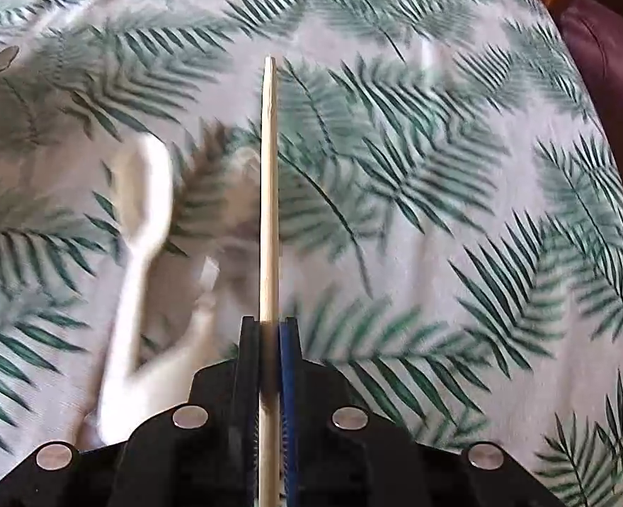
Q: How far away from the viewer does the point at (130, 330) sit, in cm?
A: 18.2 cm
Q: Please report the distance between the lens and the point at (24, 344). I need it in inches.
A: 6.8 in
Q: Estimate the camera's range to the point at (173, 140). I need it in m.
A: 0.246 m
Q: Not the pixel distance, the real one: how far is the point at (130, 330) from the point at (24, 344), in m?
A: 0.056 m
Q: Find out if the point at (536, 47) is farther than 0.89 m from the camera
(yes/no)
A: No
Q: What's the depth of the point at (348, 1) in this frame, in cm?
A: 36.6 cm
